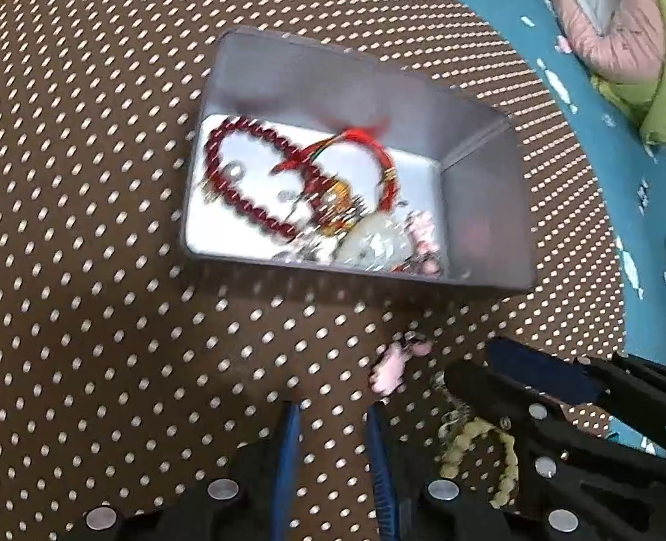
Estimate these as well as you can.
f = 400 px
Q1. Is the separation between the spot at (549, 266) and the camera under 39 cm?
A1. Yes

Q2. How long would a straight line from the spot at (502, 25) to the spot at (495, 309) be? A rough figure will do. Tell me briefly.
A2. As the crow flies, the spot at (502, 25) to the spot at (495, 309) is 94 cm.

Q3. Are the camera and the spot at (495, 309) separated by more than 50 cm?
A3. No

Q4. Give the depth of the spot at (2, 413) relative to the camera. A rough figure will do. Tell me briefly.
A4. The z-distance from the camera to the spot at (2, 413) is 13 cm.

Q5. Let me check the distance from the spot at (2, 413) to the spot at (346, 147). A rough figure will do. Tell me briefly.
A5. Measured in 3D, the distance from the spot at (2, 413) to the spot at (346, 147) is 23 cm.

